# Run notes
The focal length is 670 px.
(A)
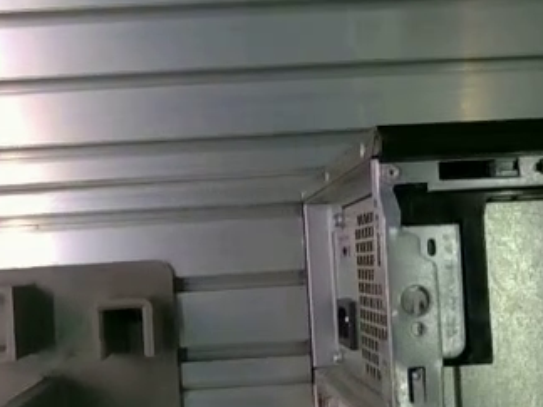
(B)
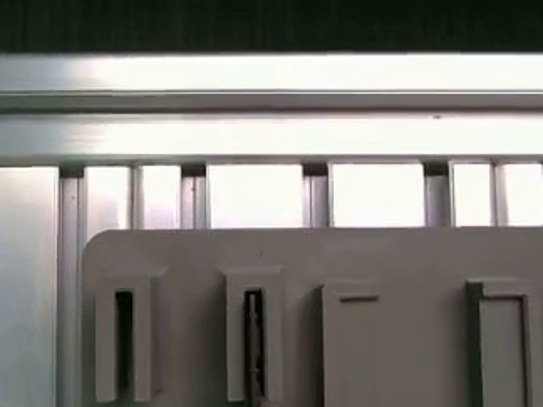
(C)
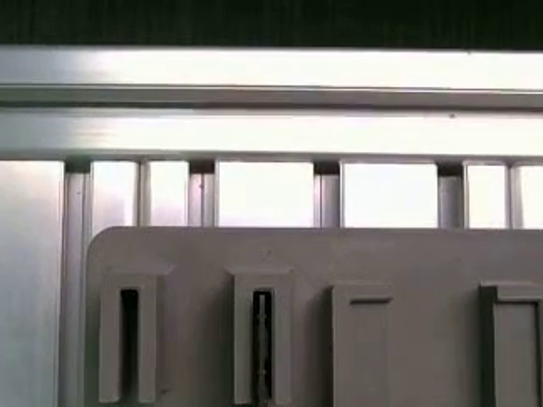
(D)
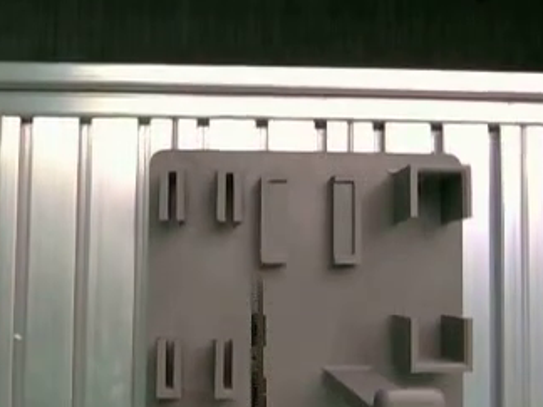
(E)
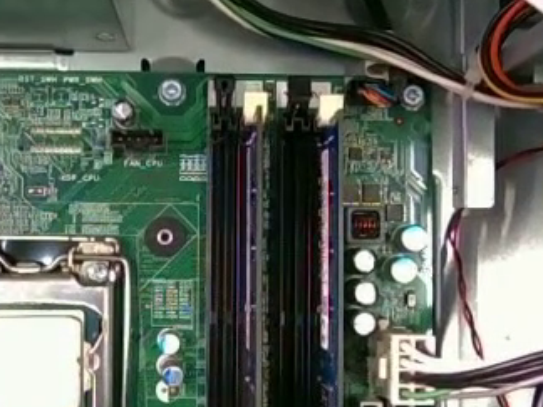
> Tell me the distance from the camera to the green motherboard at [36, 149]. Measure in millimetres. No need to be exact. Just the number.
194
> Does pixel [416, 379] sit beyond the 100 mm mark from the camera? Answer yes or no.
Yes.
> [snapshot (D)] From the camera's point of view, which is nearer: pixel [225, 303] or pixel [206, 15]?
pixel [225, 303]
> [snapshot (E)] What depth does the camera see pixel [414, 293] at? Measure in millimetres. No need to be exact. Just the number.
197
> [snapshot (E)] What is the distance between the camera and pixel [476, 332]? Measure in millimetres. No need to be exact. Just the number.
196
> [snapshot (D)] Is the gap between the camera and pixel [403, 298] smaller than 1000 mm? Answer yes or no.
Yes.
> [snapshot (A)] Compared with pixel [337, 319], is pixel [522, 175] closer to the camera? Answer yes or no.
Yes.
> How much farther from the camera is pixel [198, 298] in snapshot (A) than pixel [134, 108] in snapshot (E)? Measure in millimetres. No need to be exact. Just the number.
178
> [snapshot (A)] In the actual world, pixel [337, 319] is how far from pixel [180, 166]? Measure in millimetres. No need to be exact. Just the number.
123
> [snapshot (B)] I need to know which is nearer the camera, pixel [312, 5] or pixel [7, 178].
pixel [7, 178]
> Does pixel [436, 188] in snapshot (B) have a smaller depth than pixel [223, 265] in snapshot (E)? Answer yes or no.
No.
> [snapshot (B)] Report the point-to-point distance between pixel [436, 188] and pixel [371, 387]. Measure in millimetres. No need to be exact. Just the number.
71
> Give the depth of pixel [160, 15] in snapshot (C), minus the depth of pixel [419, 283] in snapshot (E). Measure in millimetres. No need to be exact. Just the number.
844
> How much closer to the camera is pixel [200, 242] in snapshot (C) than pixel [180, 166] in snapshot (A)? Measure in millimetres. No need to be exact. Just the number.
179
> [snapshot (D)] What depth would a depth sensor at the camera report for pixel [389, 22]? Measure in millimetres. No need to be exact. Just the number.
1323
